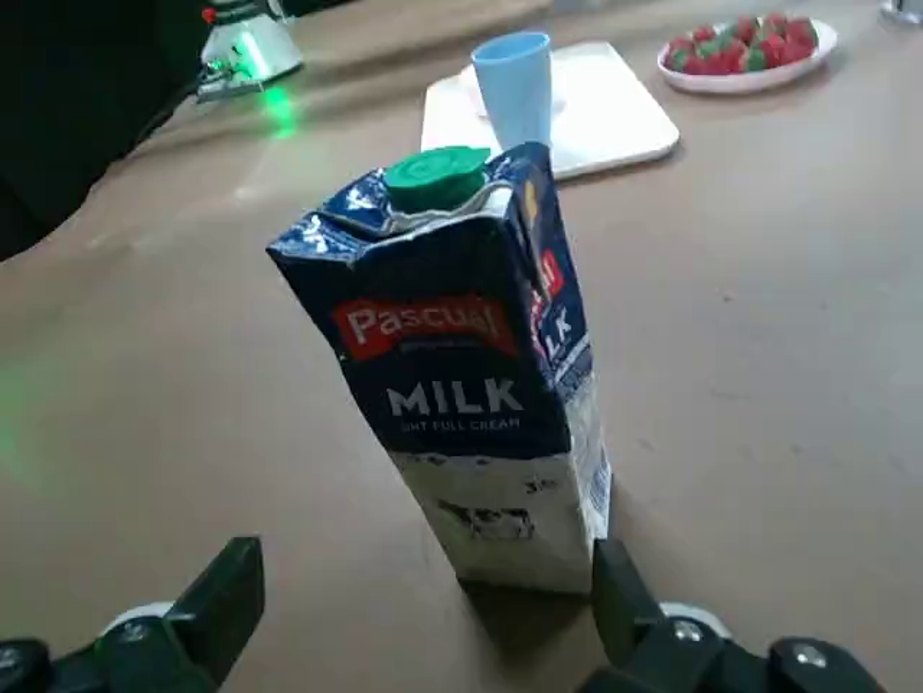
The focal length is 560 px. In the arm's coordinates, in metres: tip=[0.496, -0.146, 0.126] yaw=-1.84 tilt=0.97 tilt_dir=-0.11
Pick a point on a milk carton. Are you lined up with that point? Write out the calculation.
Milk carton: at (462, 376)
Spot straight below the gripper: (511, 686)
Error right in the image: about 0.014 m (measured in the arm's xy plane; from this camera angle, the point appears left of the landing spot)
Error up in the image: about 0.043 m
Image right, in the arm's axes = (cos(yaw), sin(yaw)) = (cos(-1.84), sin(-1.84)) = (-0.266, -0.964)
Image up, in the arm's axes = (-sin(yaw), cos(yaw)) = (0.964, -0.266)
Move = error right * image right + error up * image up = 0.014 * (-0.266, -0.964) + 0.043 * (0.964, -0.266) = (0.038, -0.025) m
New position = tip + move = (0.496, -0.146) + (0.038, -0.025) = (0.534, -0.171) m
Length of the move = sqrt(0.038^2 + (-0.025)^2) = 0.045 m
Lined up (within 0.02 m)? 0.045 >= 0.02, so no
